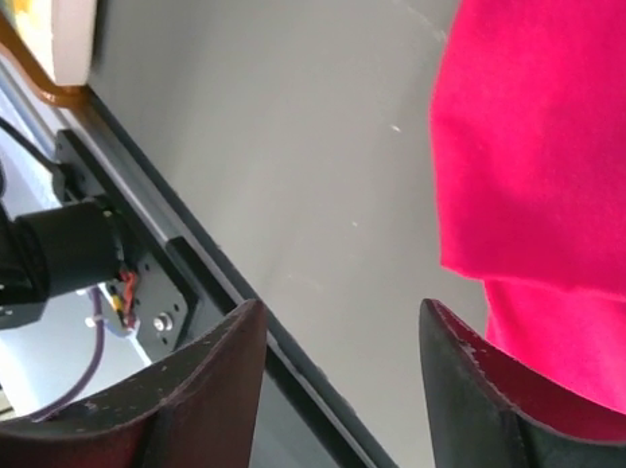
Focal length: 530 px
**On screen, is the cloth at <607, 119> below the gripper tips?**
No.

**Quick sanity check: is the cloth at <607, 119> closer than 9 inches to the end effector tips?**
Yes.

